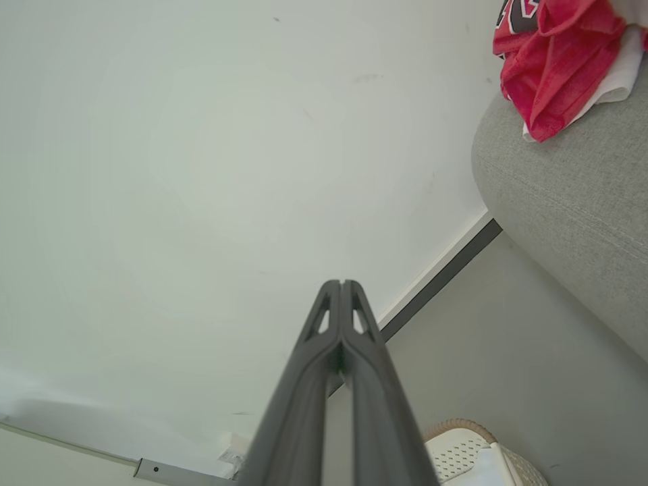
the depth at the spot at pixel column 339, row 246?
about 71.5 cm
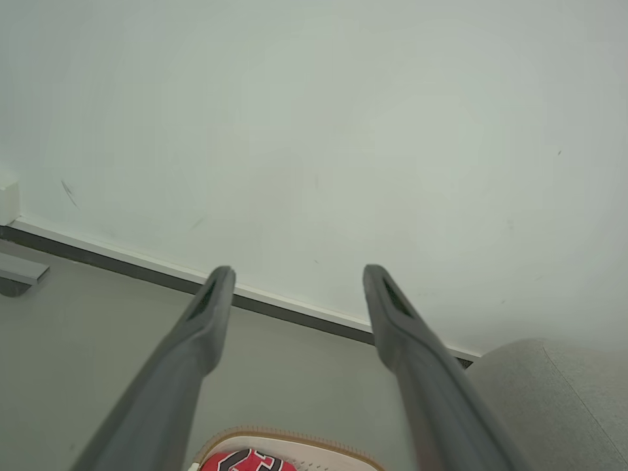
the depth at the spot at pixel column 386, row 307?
about 8.7 cm
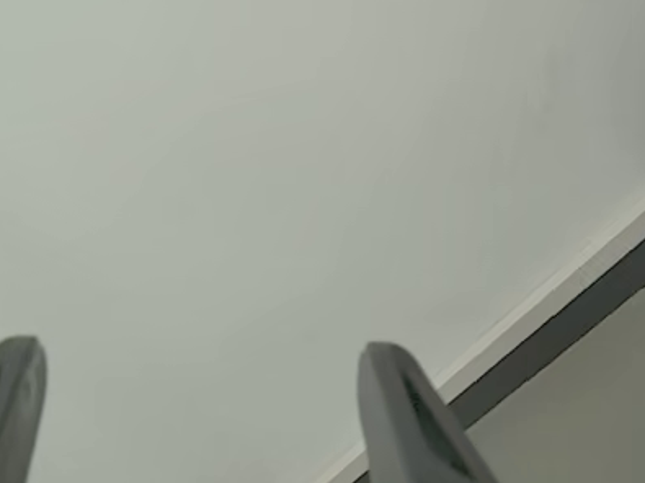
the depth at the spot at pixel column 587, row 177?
about 70.7 cm
